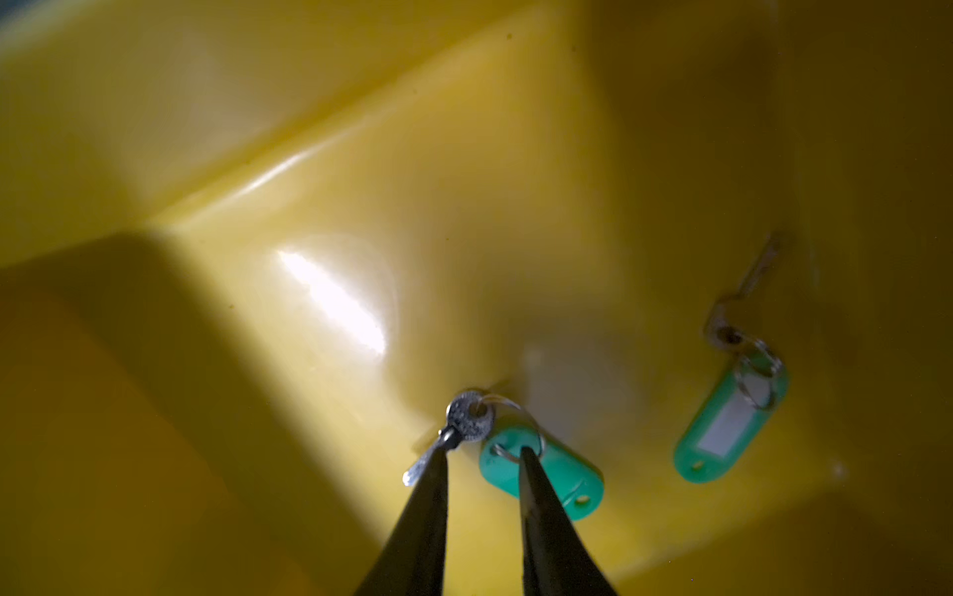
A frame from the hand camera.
the green tag near 729,420 lateral side: right
the green tag near 729,420 depth (from camera) (inches): 4.5
